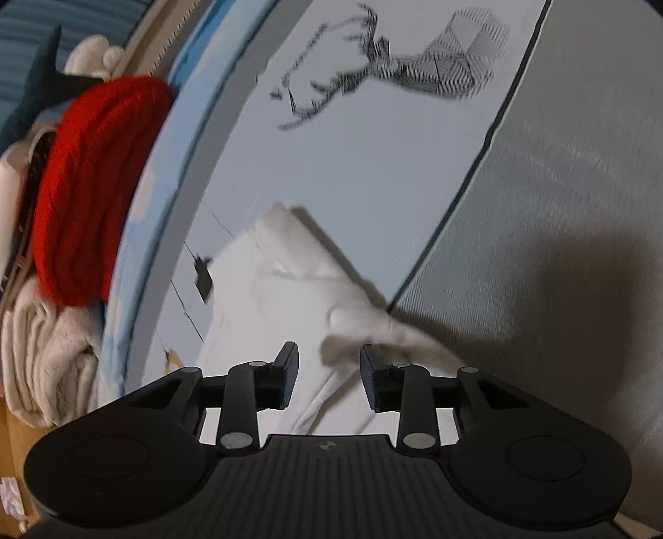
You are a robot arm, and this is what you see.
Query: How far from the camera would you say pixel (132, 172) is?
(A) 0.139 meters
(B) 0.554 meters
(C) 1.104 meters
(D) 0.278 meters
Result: B
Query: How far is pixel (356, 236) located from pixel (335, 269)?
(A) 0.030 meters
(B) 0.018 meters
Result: A
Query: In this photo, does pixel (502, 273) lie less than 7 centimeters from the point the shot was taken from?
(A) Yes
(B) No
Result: B
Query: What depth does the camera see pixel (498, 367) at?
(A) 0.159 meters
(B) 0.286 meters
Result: A
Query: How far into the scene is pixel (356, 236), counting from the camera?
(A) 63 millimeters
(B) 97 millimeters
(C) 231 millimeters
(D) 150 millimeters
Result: C
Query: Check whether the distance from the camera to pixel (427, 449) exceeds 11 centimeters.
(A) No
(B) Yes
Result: A
